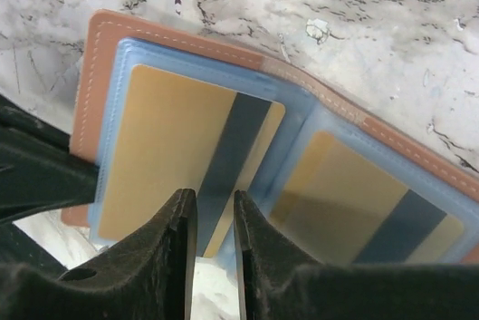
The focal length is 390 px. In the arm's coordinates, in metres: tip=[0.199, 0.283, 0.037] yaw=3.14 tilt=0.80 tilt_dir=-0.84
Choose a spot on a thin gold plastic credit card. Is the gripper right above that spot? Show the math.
Thin gold plastic credit card: at (159, 148)
Where the gripper would land: (224, 192)
Error right in the picture: about -0.017 m
Error up in the picture: about 0.020 m
Picture right, in the arm's axes = (cos(yaw), sin(yaw)) = (cos(3.14), sin(3.14)) = (-1.000, 0.002)
Picture up, in the arm's axes = (-sin(yaw), cos(yaw)) = (-0.002, -1.000)
Move = error right * picture right + error up * picture up = -0.017 * (-1.000, 0.002) + 0.020 * (-0.002, -1.000) = (0.017, -0.020) m
Target = tip + move = (0.199, 0.283) + (0.017, -0.020) = (0.216, 0.263) m
Distance to move = sqrt(0.017^2 + (-0.020)^2) = 0.026 m
Lined up (within 0.02 m)? 0.026 >= 0.02, so no
